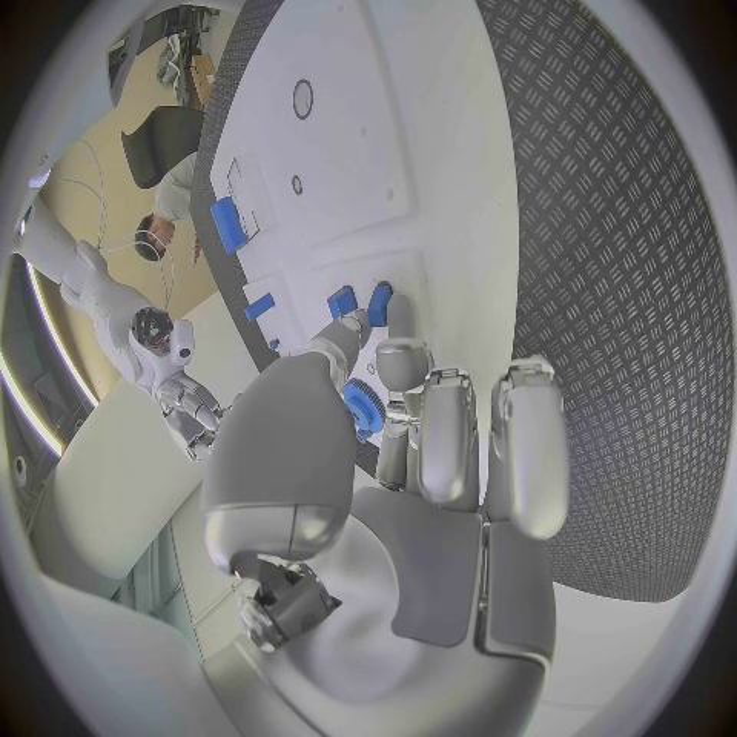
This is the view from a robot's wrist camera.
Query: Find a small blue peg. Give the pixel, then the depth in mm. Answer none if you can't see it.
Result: (381, 300), 120 mm
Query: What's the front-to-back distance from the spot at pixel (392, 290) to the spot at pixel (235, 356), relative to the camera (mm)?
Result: Around 1152 mm, I think.
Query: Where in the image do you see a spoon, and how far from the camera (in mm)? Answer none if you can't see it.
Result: none
